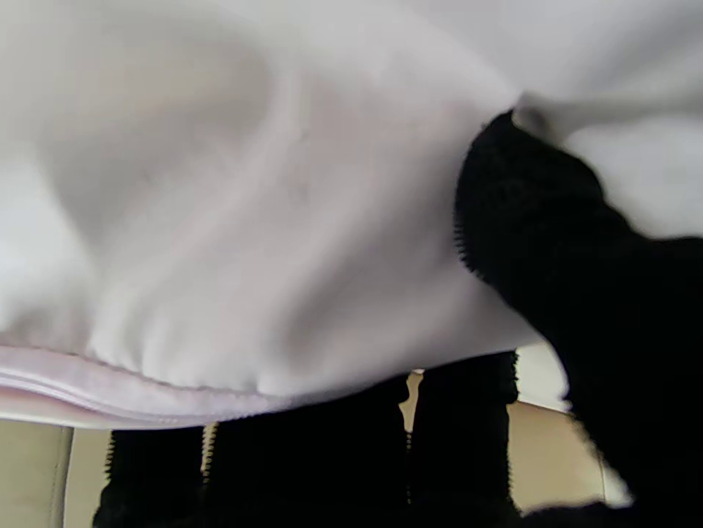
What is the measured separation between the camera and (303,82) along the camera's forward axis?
0.096 metres

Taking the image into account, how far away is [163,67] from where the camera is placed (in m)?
0.095

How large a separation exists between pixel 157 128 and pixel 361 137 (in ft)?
0.165

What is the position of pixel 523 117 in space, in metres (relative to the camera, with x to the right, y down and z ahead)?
(0.043, -0.037, 0.099)

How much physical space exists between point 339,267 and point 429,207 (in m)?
0.028

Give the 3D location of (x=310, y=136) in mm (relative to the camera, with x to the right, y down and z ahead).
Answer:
(-10, -32, 101)

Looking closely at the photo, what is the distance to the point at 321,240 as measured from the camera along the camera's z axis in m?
0.105

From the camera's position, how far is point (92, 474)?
0.257m

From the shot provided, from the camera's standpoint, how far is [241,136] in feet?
0.332

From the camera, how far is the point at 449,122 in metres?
0.099

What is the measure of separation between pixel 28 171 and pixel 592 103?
140 mm

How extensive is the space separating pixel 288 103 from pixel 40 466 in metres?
0.289

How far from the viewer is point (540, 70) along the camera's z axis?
91mm

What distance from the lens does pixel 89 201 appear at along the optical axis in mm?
104

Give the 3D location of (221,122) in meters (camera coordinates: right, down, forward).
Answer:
(-0.032, -0.035, 0.100)

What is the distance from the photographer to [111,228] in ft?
0.350

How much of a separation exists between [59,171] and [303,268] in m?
0.065
